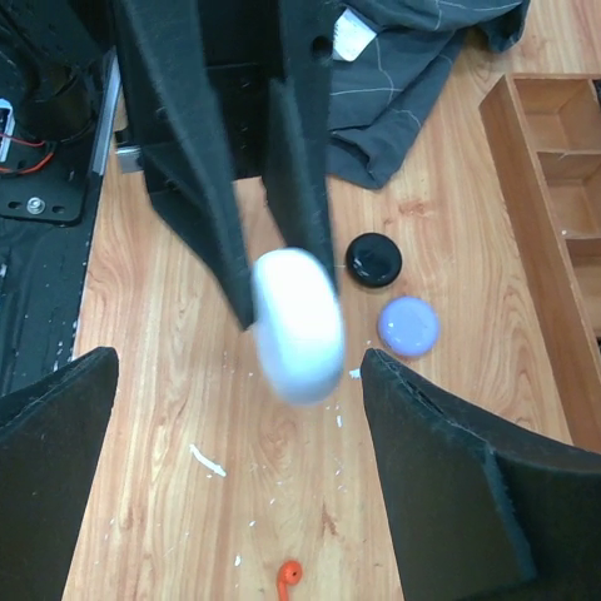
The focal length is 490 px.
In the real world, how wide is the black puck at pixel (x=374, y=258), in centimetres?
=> 4.7
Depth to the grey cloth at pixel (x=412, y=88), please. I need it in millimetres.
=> 475
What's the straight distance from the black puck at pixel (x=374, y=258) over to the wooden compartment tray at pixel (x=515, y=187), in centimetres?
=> 16.4
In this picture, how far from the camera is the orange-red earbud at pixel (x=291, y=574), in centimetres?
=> 33.7
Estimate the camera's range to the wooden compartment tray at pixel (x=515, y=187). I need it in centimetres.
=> 45.3
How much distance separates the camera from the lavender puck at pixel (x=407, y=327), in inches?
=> 15.5
